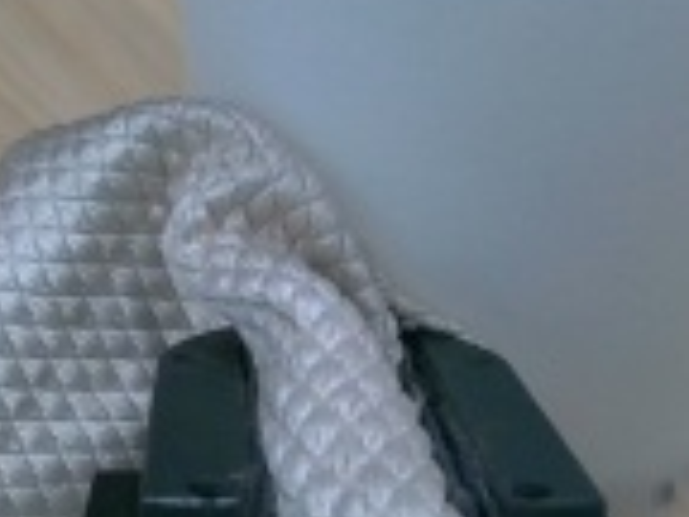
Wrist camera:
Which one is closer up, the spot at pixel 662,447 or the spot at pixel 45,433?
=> The spot at pixel 45,433, I think.
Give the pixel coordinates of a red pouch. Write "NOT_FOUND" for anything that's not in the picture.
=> NOT_FOUND
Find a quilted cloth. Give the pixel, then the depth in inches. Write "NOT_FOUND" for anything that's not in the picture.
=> 45,414, 3.8 in
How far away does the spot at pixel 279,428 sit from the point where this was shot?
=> The camera is 3.2 in from the spot at pixel 279,428.
